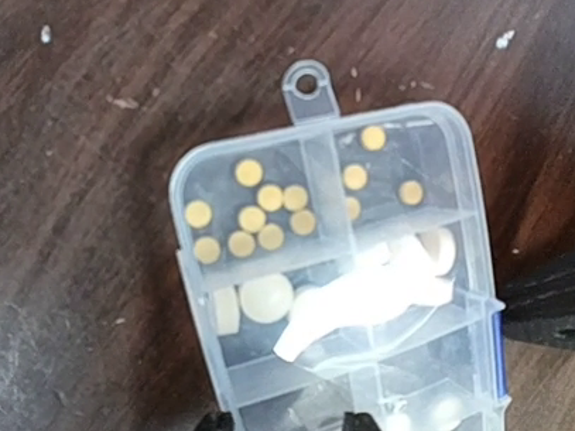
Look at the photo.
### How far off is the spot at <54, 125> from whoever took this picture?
Estimated at 0.095 metres.

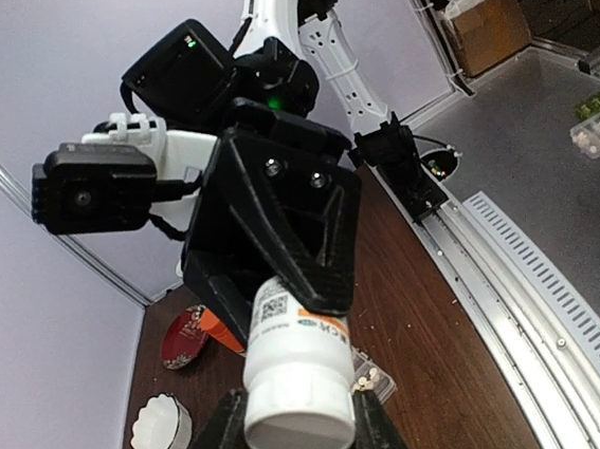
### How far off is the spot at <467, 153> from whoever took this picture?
Estimated at 0.594 metres.

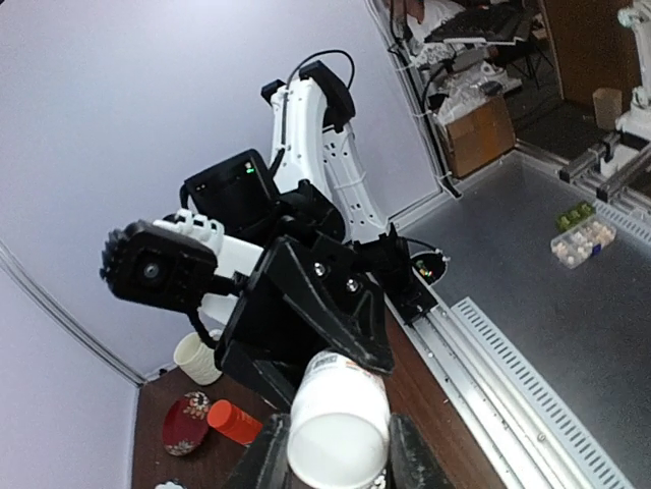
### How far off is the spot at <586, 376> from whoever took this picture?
Estimated at 0.370 metres.

